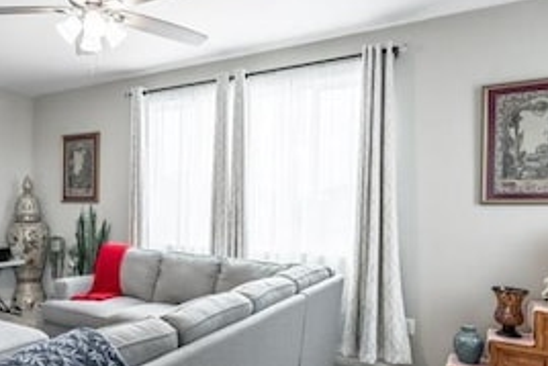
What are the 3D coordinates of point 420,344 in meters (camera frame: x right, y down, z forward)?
(1.00, 1.19, 3.72)

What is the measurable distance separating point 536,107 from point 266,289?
2164mm

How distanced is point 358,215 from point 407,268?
0.52 metres

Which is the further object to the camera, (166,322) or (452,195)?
(452,195)

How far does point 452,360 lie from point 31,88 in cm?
487

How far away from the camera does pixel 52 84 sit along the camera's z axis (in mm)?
5052

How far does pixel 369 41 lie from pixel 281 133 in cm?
95

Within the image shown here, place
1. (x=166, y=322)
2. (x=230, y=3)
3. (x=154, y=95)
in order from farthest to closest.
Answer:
(x=154, y=95)
(x=230, y=3)
(x=166, y=322)

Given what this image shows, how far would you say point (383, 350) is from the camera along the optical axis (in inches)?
145

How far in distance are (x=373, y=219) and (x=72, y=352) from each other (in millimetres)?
2832

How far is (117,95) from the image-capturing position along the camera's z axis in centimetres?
498

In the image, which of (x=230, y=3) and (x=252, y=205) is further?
(x=252, y=205)

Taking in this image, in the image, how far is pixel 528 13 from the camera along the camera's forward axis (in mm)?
3555

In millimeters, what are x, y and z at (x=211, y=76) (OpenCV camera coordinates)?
(-624, -968, 4478)

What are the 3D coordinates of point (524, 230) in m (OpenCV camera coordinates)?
(1.54, 0.32, 3.50)

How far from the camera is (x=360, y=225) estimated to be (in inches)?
149

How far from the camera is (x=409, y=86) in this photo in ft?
12.6

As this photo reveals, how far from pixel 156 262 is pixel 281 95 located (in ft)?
5.81

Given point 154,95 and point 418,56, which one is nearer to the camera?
point 418,56

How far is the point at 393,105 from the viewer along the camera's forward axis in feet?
12.4

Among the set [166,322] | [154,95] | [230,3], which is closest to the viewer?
[166,322]

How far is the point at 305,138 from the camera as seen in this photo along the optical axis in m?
4.10

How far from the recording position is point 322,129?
13.3 ft
